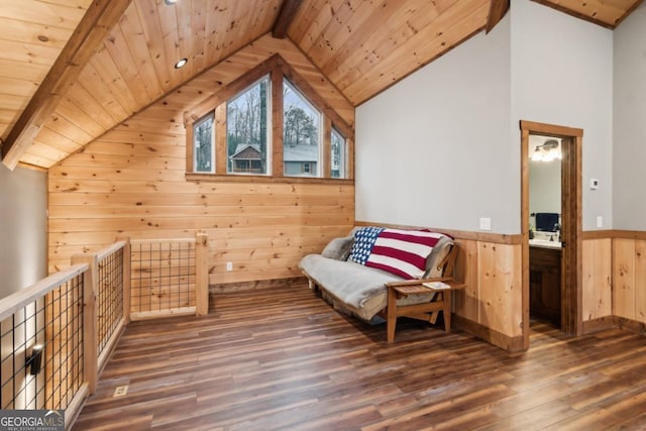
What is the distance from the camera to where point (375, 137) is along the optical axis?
4.89 m

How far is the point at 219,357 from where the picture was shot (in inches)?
108

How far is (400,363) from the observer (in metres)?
2.64

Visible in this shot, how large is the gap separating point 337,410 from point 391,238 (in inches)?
88.6

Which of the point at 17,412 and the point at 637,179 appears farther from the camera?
the point at 637,179

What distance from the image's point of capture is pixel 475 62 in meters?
3.21

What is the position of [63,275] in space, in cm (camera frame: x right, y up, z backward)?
(-150, -34, -194)

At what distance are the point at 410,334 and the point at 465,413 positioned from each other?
120 cm

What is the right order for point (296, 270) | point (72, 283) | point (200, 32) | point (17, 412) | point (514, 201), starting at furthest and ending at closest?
point (296, 270), point (200, 32), point (514, 201), point (72, 283), point (17, 412)

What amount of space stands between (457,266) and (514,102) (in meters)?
1.62

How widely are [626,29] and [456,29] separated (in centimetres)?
174

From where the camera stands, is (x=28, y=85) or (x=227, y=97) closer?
(x=28, y=85)

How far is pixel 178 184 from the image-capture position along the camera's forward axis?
450 centimetres

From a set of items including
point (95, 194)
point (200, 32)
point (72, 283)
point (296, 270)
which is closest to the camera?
point (72, 283)

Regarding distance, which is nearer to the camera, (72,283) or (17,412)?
(17,412)

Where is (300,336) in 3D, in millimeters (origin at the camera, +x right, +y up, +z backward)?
(-215, -1147, -3188)

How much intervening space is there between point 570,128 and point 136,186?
4.89m

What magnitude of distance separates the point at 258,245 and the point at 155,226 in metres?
1.38

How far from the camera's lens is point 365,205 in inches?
204

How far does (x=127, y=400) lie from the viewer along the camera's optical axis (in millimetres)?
2152

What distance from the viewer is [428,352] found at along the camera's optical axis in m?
2.84

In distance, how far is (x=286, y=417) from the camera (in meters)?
2.00

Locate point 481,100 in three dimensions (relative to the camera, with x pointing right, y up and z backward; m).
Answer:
(1.49, 1.08, -3.16)
